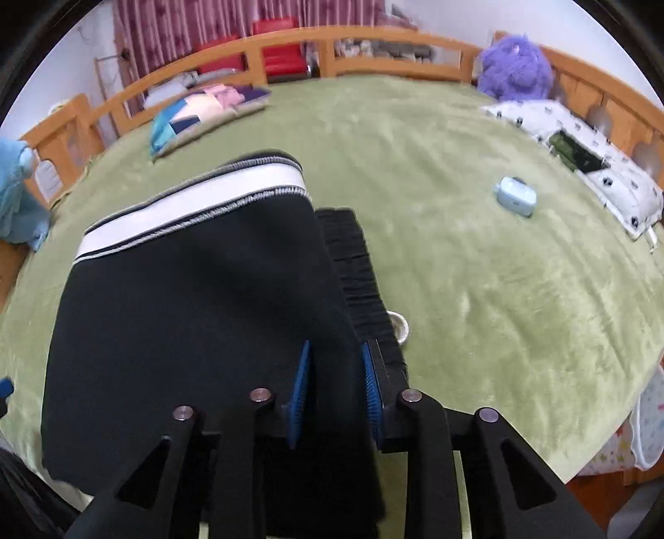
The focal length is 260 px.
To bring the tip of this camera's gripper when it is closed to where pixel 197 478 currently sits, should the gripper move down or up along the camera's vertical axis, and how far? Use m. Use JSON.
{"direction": "down", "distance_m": 0.019}

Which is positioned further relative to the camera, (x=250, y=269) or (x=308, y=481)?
(x=250, y=269)

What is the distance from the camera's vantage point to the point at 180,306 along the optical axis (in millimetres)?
135

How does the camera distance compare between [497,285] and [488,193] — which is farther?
[488,193]

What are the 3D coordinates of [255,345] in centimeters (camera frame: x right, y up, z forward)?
(-4.2, -3.2, 12.5)

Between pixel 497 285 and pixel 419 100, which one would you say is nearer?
pixel 497 285

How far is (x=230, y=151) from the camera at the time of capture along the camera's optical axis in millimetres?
412

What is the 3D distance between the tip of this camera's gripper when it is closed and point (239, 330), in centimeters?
5.5

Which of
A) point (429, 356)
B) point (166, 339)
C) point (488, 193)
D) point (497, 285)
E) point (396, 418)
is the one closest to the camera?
point (396, 418)

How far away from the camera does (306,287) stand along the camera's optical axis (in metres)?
0.138

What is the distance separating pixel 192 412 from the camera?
0.215 feet

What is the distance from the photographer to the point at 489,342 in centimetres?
17.8

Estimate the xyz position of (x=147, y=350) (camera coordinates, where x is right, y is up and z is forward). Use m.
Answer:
(-0.115, -0.041, 0.120)

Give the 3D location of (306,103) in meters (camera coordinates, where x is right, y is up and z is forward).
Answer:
(-0.082, 0.486, 0.569)

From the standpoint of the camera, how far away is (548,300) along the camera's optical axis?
19.5 centimetres

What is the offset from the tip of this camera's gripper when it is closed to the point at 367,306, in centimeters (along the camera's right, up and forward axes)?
(1.6, 2.3, 1.6)

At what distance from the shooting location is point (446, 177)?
319 mm

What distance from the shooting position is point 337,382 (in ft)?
0.366

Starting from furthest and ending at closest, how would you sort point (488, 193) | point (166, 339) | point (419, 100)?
1. point (419, 100)
2. point (488, 193)
3. point (166, 339)

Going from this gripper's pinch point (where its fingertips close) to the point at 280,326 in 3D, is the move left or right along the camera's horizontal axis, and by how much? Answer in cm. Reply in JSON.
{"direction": "left", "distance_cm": 3.0}

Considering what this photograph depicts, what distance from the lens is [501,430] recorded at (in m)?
0.056

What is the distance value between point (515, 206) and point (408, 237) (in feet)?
0.582

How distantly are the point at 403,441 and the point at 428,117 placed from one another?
0.655 m

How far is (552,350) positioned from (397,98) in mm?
749

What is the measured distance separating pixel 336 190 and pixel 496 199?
22.3 cm

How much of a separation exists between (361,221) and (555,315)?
0.230 meters

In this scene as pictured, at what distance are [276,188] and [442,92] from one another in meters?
0.948
